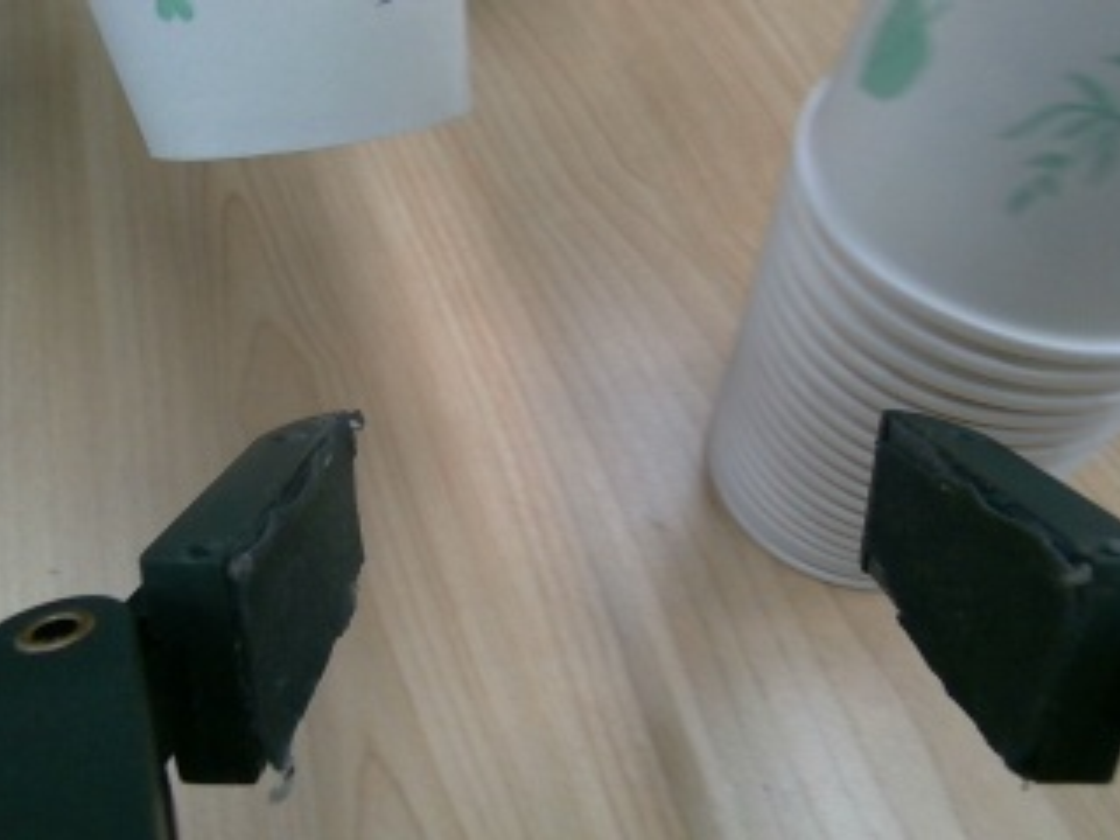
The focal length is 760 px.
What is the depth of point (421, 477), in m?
0.199
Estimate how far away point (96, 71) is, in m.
0.293
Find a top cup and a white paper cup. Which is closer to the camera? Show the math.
Top cup: at (1055, 134), depth ~ 8.1 cm
White paper cup: at (260, 78), depth ~ 10.1 cm
Comparison: 8.1 < 10.1
Closer to the camera: top cup
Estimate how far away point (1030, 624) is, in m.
0.070
